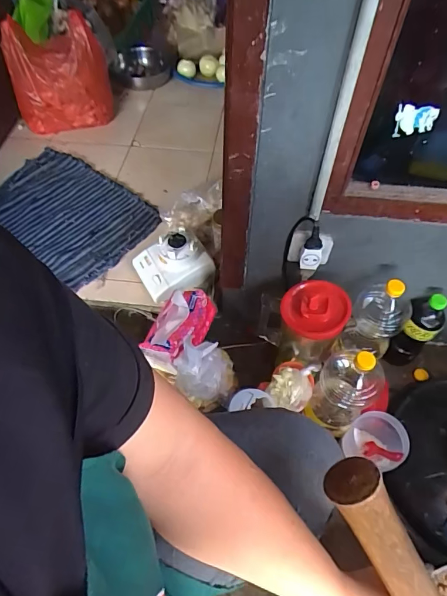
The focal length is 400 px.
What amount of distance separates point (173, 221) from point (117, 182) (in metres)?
0.276

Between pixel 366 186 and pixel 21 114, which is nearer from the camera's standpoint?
pixel 366 186

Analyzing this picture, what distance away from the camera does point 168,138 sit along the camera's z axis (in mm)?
1315

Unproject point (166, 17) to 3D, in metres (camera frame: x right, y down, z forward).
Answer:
(-0.213, -1.044, 1.490)

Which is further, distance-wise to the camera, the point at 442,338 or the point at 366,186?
the point at 442,338

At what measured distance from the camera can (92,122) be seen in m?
1.323

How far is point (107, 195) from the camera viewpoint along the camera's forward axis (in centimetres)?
120.4

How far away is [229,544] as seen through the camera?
0.326 metres

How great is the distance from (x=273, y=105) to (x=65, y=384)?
485 mm

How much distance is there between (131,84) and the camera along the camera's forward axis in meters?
1.392

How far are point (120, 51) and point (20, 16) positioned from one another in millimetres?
335

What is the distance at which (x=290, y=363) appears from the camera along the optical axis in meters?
0.807

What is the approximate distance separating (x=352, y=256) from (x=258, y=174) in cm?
24.6

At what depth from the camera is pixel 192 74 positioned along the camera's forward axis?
1.423 meters

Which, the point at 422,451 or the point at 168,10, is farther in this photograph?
the point at 168,10

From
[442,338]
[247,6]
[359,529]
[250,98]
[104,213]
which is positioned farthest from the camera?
[104,213]

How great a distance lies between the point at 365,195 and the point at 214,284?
1.386 ft

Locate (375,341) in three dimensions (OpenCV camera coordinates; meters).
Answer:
(0.338, 0.096, 0.892)

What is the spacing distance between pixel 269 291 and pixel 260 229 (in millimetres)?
159

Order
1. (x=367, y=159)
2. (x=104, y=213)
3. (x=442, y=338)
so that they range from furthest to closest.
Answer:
1. (x=104, y=213)
2. (x=442, y=338)
3. (x=367, y=159)

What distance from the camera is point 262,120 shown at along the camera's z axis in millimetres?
567

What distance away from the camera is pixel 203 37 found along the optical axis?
4.758 ft

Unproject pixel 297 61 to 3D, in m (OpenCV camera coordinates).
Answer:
(0.091, -0.289, 0.488)
